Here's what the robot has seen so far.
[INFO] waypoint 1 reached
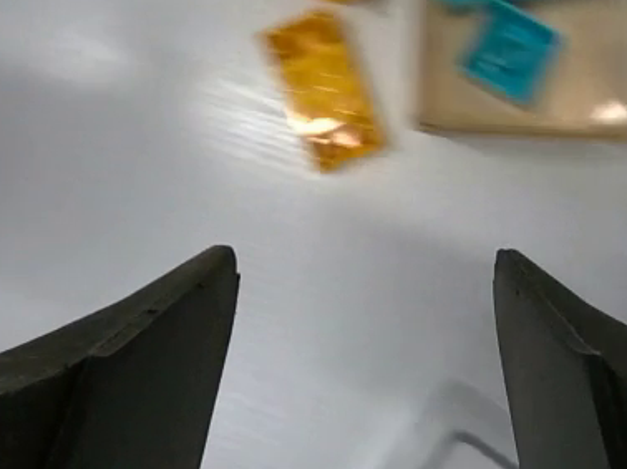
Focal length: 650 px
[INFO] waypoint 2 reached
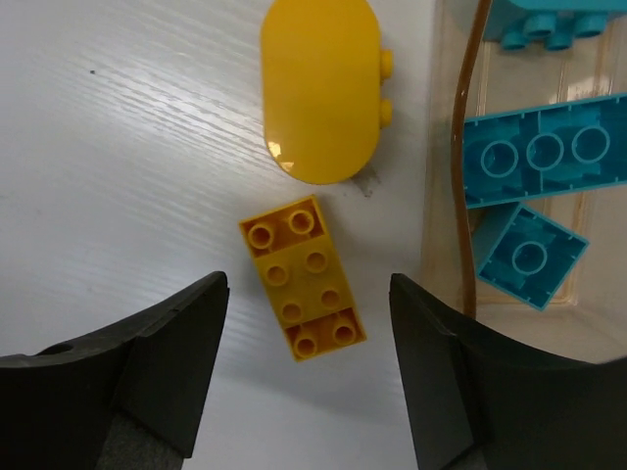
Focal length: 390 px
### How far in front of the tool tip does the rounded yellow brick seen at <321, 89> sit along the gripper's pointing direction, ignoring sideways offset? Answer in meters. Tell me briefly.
0.034m.

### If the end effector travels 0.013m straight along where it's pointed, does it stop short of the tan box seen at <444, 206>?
Yes.

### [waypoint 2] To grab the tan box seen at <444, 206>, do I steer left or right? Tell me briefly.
right

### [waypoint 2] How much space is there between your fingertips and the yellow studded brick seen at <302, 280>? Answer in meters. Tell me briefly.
Around 0.002m to the yellow studded brick seen at <302, 280>.

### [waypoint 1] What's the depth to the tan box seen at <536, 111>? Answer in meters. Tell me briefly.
Its depth is about 0.280m.

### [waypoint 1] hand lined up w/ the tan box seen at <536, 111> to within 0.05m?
No.

